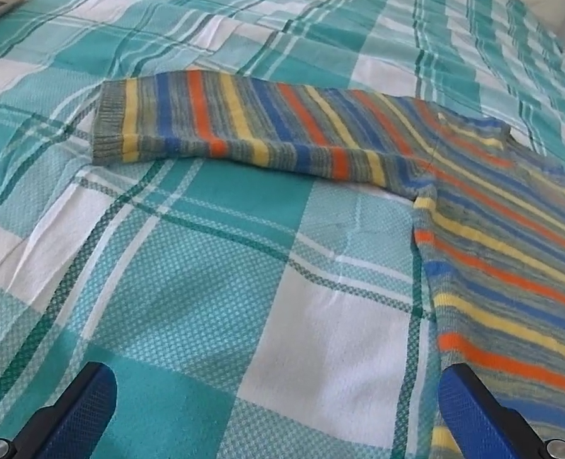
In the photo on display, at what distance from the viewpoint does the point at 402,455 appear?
0.477 ft

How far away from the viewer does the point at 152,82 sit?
0.914ft

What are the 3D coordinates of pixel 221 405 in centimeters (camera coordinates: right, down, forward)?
(-2.4, 7.1, 14.5)

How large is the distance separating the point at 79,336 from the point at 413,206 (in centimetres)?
22.1

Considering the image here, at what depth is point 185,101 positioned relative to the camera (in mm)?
272

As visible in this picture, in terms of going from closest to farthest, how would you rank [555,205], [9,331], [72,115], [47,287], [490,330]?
[9,331] < [47,287] < [490,330] < [72,115] < [555,205]

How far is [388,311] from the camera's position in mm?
198

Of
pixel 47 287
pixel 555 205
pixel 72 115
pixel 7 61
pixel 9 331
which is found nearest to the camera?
pixel 9 331

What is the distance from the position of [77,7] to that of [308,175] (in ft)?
1.18

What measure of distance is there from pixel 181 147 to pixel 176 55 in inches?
5.51

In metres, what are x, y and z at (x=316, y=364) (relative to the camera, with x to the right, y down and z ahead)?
(0.015, 0.061, 0.168)

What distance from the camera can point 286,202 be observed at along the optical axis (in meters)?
0.24

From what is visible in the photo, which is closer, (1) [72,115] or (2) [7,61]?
(1) [72,115]

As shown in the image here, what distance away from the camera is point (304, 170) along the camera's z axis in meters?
0.26

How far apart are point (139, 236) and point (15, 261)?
2.64 inches

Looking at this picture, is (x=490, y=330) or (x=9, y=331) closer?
(x=9, y=331)

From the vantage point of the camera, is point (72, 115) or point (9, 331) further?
point (72, 115)

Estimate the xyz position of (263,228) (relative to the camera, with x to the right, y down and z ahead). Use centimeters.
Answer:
(-1.0, -0.1, 21.7)

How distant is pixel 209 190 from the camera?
8.92 inches

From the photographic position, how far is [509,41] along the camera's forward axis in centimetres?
96.6

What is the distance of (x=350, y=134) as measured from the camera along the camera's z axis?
298 millimetres

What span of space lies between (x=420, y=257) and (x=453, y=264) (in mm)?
22

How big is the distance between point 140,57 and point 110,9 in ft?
0.46
